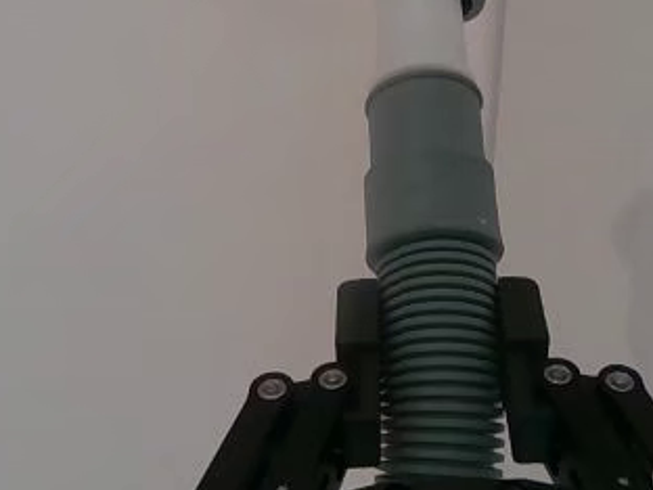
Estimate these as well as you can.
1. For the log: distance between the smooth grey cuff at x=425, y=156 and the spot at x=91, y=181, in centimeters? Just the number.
22.1
